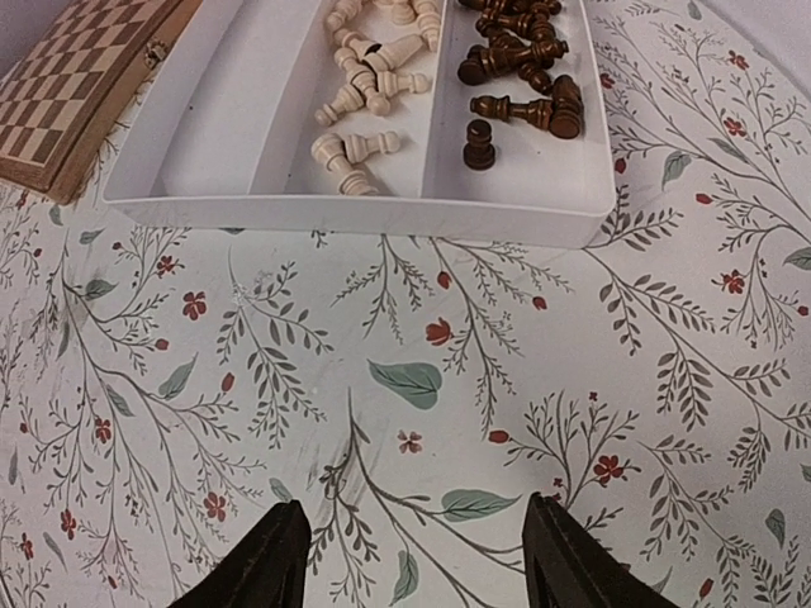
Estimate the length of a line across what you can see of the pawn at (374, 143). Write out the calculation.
Physical span: about 2.8 cm
Opposite edges: (346, 150), (399, 138)
Apparent span = sqrt((399 - 346)^2 + (150 - 138)^2) = 54 px
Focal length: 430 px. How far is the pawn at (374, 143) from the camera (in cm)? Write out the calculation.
Depth = focal length * physical span / apparent span = 430 * 2.8 / 54 = 22.3 cm
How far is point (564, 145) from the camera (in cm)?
20.6
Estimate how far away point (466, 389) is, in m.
0.180
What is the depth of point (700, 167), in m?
0.194
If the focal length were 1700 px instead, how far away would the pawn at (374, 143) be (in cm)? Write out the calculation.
Depth = focal length * physical span / apparent span = 1700 * 2.8 / 54 = 88.1 cm
